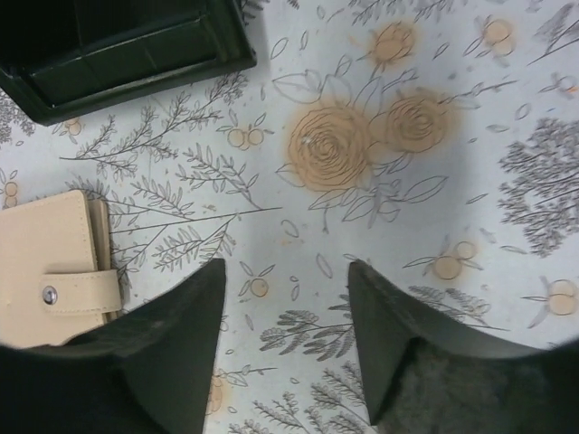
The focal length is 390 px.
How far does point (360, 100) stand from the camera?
7.35 inches

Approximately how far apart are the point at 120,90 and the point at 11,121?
0.351 feet

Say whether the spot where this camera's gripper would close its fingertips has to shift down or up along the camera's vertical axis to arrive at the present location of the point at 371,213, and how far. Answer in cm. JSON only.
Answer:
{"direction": "up", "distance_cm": 2.1}

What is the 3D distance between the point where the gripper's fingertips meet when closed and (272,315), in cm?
5.4

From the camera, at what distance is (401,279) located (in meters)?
0.180

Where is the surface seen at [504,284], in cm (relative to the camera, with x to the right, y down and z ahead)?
(9.3, 2.9, 16.9)

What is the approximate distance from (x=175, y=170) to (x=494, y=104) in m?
0.158

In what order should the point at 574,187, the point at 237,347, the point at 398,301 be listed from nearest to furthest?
the point at 398,301 → the point at 574,187 → the point at 237,347

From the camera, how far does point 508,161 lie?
0.558 ft

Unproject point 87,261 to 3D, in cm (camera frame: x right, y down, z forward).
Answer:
(-10.5, 2.3, 20.2)

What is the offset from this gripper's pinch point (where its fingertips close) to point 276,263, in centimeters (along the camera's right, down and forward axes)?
(-0.5, 0.3, 4.6)

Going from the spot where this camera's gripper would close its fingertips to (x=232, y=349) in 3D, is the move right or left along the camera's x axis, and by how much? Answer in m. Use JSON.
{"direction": "left", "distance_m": 0.028}

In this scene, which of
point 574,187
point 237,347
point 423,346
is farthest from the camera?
point 237,347

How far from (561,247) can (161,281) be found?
19.1 centimetres

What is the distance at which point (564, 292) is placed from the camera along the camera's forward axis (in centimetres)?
16.3

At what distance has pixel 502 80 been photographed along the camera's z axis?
0.171 m

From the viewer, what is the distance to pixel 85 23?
0.736 feet

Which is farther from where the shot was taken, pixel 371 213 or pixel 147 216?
pixel 147 216

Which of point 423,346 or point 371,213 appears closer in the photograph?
point 423,346

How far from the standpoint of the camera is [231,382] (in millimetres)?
199

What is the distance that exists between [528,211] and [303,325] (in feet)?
0.372

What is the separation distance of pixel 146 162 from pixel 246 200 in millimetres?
63

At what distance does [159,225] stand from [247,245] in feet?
0.169

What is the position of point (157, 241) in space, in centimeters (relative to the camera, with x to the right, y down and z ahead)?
(-7.1, 1.4, 21.2)

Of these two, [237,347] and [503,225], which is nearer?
[503,225]

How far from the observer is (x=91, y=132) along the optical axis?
0.735 feet

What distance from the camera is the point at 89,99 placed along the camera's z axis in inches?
7.43
